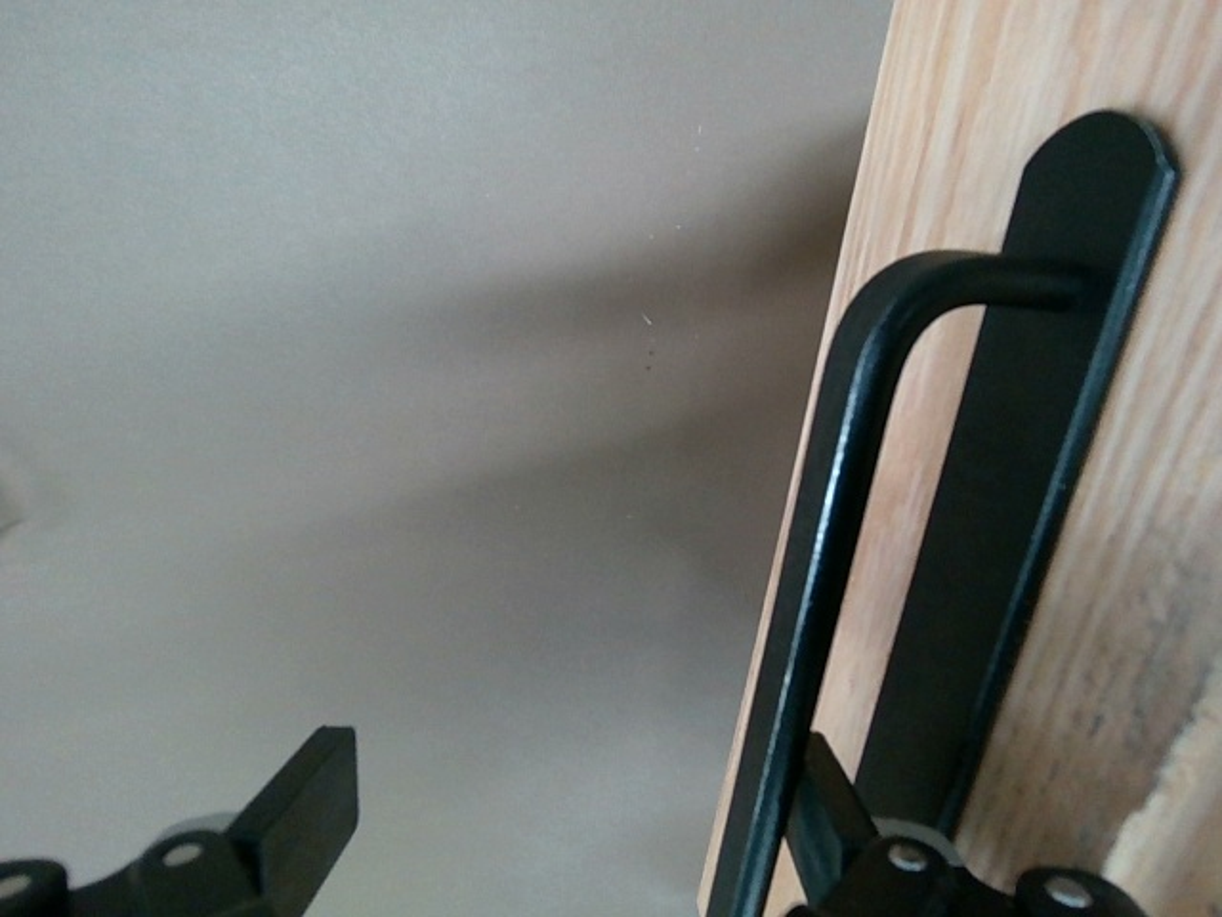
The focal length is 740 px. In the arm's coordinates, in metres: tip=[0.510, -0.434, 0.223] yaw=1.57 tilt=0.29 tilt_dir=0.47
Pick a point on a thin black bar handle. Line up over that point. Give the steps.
Thin black bar handle: at (825, 554)
Where the gripper would land: (527, 392)
Gap right in the picture ≈ 0.040 m
Gap up in the picture ≈ 0.056 m, after correcting for the viewing angle (in raw pixels, the point is below the landing spot)
Picture right, in the arm's axes = (cos(yaw), sin(yaw)) = (cos(1.57), sin(1.57)) = (0.001, 1.000)
Picture up, in the arm's axes = (-sin(yaw), cos(yaw)) = (-1.000, 0.001)
Move = gap right × picture right + gap up × picture up = 0.040 × (0.001, 1.000) + 0.056 × (-1.000, 0.001) = (-0.056, 0.040) m
New position = tip + move = (0.510, -0.434) + (-0.056, 0.040) = (0.454, -0.394) m
Length of the move = √((-0.056)² + 0.040²) = 0.069 m
Lined up before the move (within 0.02 m)? 0.069 ≥ 0.02, so no
